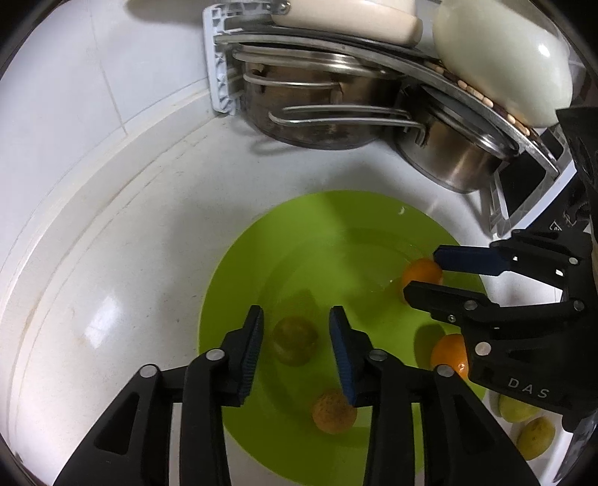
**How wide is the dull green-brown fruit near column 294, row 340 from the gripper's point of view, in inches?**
about 1.1 in

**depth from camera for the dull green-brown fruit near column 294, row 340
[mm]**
about 122 mm

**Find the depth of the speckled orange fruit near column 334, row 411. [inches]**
about 4.0 in

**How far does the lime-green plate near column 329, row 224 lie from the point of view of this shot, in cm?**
about 17.7 cm

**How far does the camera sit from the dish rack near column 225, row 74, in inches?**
about 8.2 in

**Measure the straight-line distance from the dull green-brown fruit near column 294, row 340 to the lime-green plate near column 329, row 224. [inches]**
about 3.7 in

